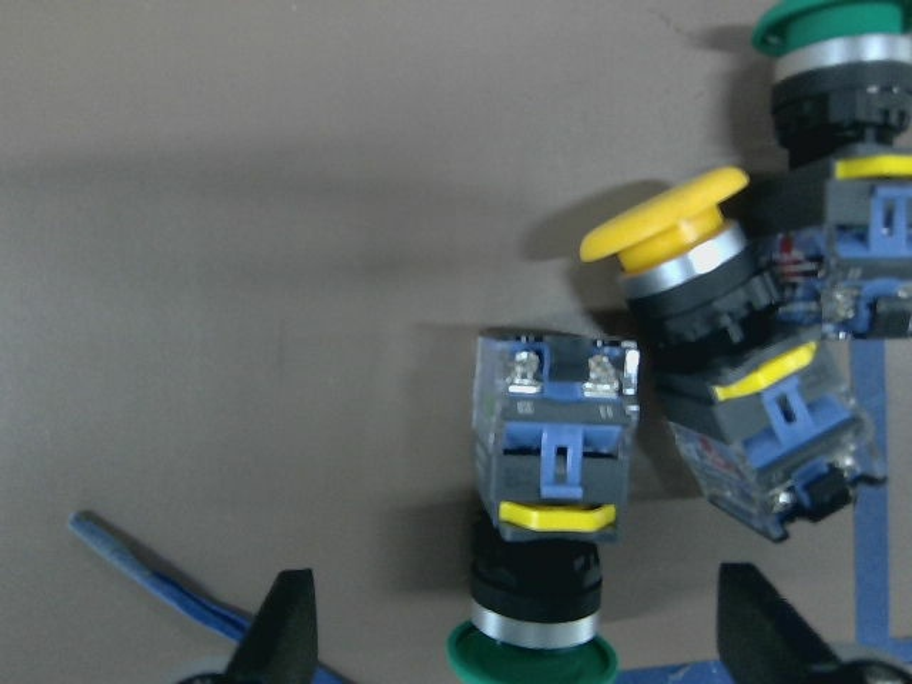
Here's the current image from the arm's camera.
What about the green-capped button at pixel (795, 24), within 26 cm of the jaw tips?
yes

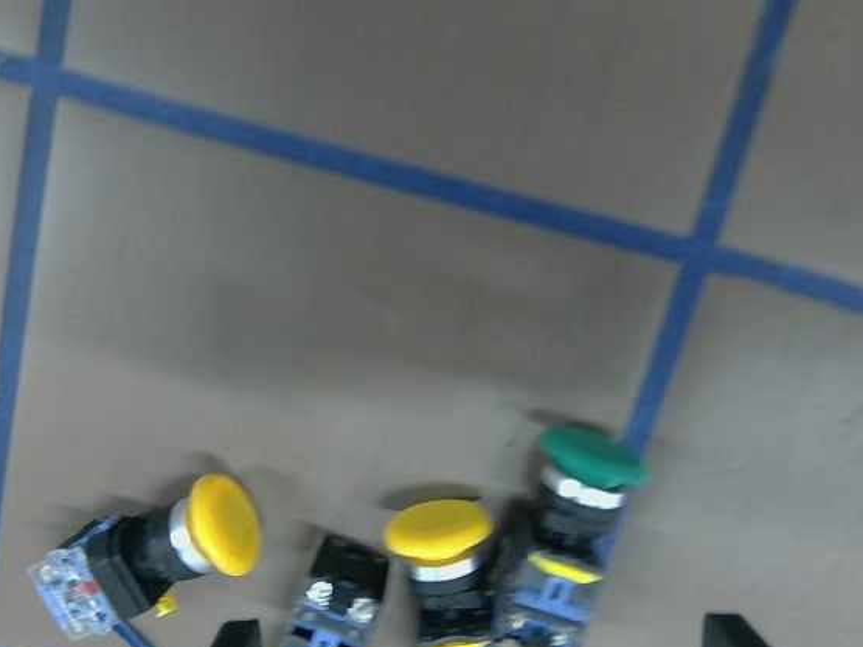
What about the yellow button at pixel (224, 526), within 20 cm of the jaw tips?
yes

